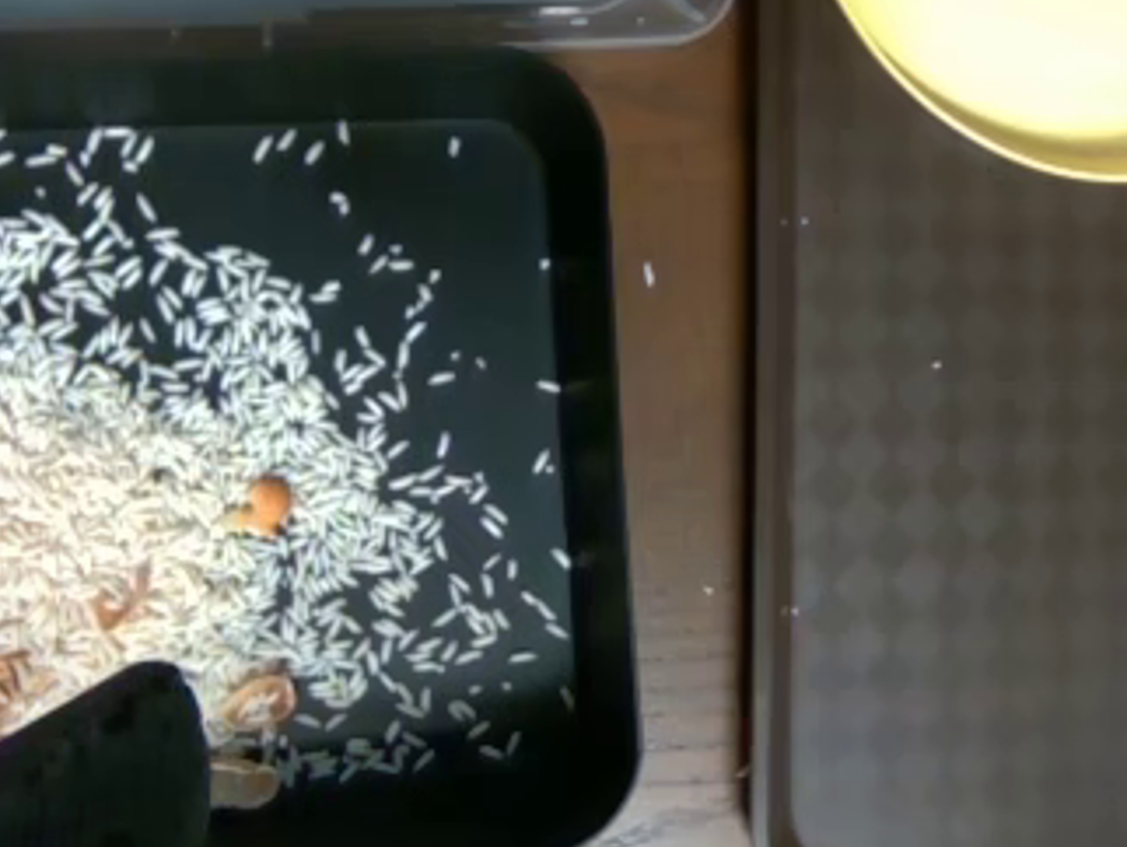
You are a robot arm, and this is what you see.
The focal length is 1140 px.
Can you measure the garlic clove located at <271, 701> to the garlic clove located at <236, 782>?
2.0 cm
